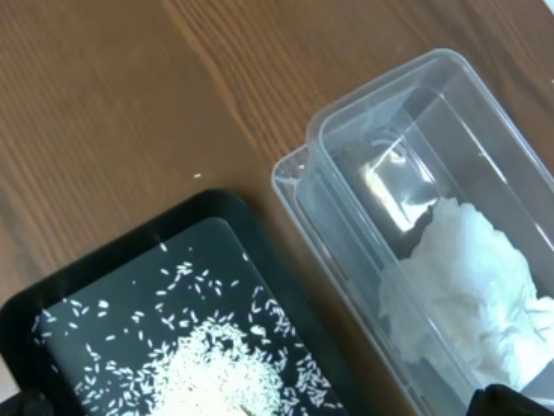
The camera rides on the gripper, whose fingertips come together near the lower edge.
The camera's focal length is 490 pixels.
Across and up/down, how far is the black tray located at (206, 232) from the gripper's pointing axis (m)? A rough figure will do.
Shift 0.04 m left and 0.09 m down.
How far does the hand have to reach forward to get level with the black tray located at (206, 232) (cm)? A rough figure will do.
Around 28 cm forward.
